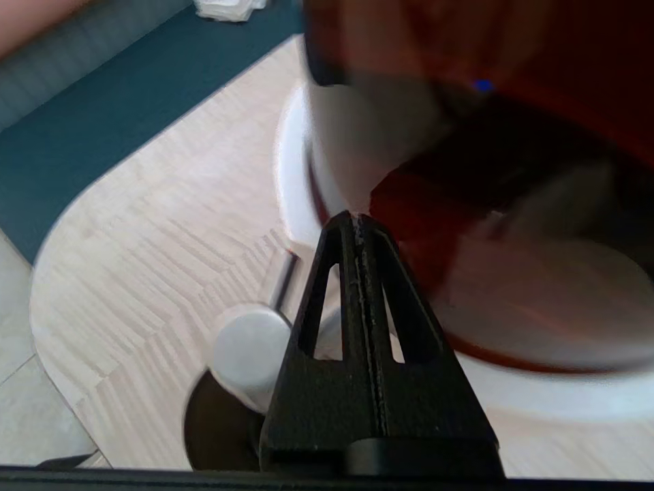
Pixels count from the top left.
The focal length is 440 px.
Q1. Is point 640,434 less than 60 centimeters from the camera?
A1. Yes.

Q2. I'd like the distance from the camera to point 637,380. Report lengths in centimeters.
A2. 14.2 centimeters.

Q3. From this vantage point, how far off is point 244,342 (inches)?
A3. 4.9 inches.

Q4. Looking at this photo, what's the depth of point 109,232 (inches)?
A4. 17.5 inches.

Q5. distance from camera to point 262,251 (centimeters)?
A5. 42.6 centimeters.

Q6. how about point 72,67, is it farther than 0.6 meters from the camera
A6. Yes.

